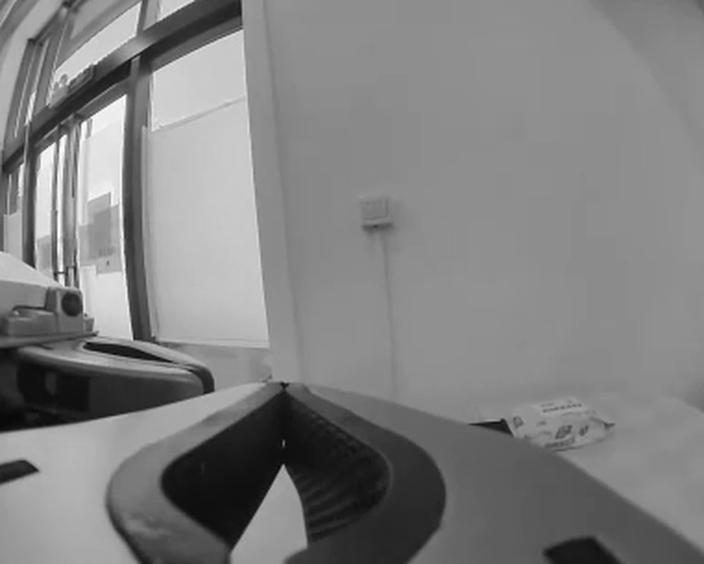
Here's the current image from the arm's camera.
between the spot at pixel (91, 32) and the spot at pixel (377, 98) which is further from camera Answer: Probably the spot at pixel (91, 32).
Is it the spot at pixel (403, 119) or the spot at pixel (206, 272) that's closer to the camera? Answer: The spot at pixel (403, 119) is nearer.
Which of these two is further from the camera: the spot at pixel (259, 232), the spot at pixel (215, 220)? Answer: The spot at pixel (215, 220) sits farther back.
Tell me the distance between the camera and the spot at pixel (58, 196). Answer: Looks like 1.34 m.
